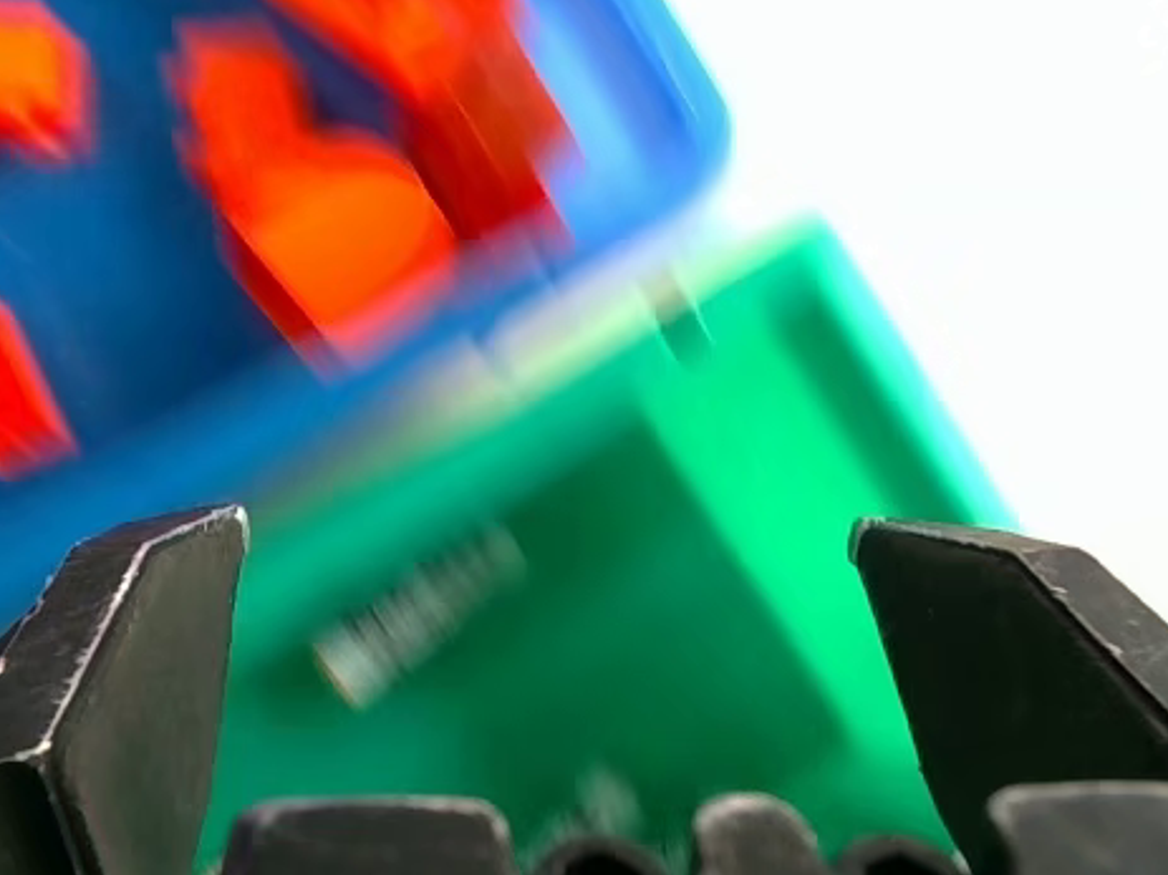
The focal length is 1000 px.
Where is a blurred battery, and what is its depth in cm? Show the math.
Position in the image: (414, 619)
Opposite edges: (326, 682), (521, 547)
Size in pixels = √((521 − 326)² + (682 − 547)²) = 237 px
Actual size ≈ 4.4 cm
Distance = focal length × actual size / size in pixels = 1000 × 4.4 / 237 = 18.6 cm
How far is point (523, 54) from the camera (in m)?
0.18
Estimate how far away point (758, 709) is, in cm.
19.4
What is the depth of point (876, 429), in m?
0.17
